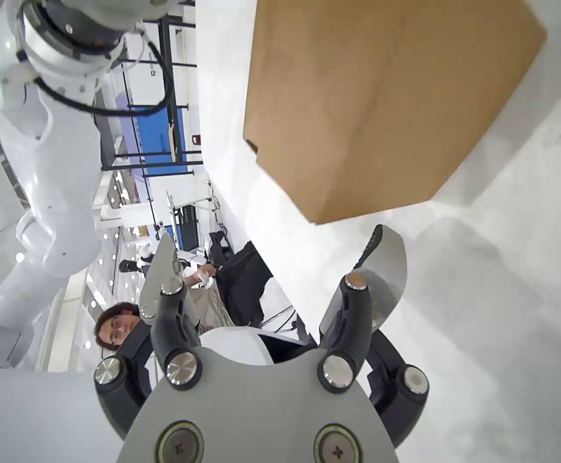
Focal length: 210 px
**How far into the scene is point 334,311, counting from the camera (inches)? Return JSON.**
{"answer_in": 3.0}

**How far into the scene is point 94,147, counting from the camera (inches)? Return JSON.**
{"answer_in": 9.4}

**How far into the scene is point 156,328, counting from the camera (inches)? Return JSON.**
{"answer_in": 2.7}

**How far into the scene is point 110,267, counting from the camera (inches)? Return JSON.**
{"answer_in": 159.4}

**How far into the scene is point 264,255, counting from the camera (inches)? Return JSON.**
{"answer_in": 12.6}

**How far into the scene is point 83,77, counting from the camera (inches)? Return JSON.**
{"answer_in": 6.5}

